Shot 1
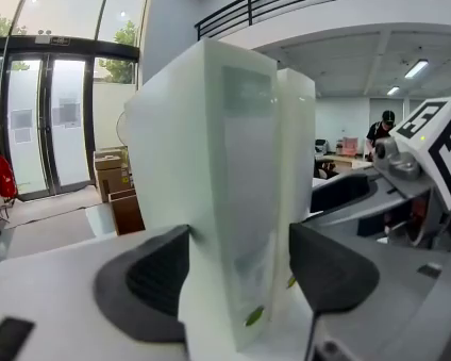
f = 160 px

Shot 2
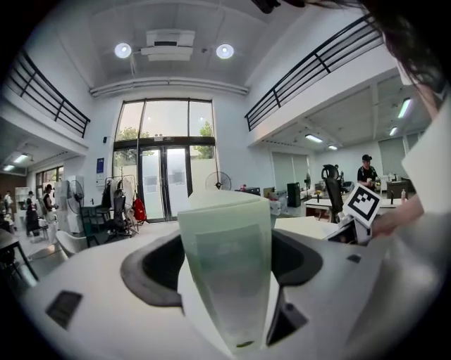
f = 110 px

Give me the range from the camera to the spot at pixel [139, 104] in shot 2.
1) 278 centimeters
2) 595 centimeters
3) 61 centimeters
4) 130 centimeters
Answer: 1
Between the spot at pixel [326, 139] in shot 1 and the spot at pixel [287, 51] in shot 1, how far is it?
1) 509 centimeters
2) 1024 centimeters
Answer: 1
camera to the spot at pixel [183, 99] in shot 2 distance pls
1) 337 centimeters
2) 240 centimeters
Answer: 1
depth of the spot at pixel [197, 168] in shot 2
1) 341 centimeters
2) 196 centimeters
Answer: 1
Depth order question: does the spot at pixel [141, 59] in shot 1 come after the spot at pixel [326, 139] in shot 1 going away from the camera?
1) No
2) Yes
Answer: 1
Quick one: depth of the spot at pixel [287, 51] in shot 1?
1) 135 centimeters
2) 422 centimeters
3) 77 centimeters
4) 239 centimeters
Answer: 4
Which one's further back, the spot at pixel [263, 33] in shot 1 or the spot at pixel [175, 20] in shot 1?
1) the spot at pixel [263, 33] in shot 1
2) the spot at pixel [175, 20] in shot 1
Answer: 2
